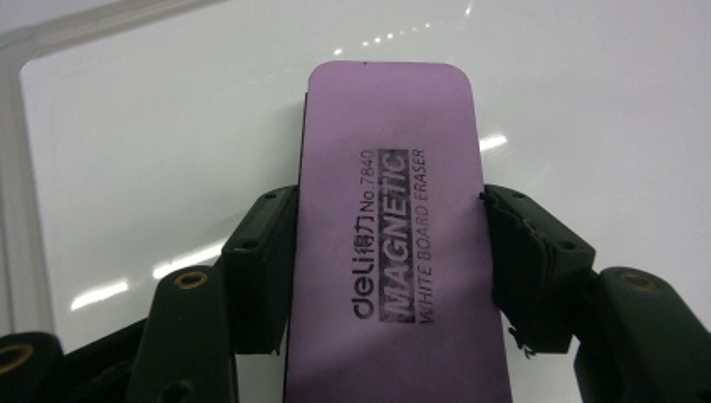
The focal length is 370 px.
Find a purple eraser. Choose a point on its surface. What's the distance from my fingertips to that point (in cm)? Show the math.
Where the fingertips would meet: at (386, 226), depth ≈ 11.4 cm
Purple eraser: at (396, 334), depth ≈ 7.7 cm
Forward = object depth − fingertip depth = 7.7 − 11.4 = -3.7 cm
Right of the fingertips ≈ -0.1 cm
Down from the fingertips ≈ 2.1 cm
Total distance = √(forward² + right² + down²) = √((-3.7)² + (-0.1)² + 2.1²) = 4.3 cm
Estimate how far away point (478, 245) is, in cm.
8.5
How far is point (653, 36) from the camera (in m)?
0.158
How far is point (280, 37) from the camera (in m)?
0.156
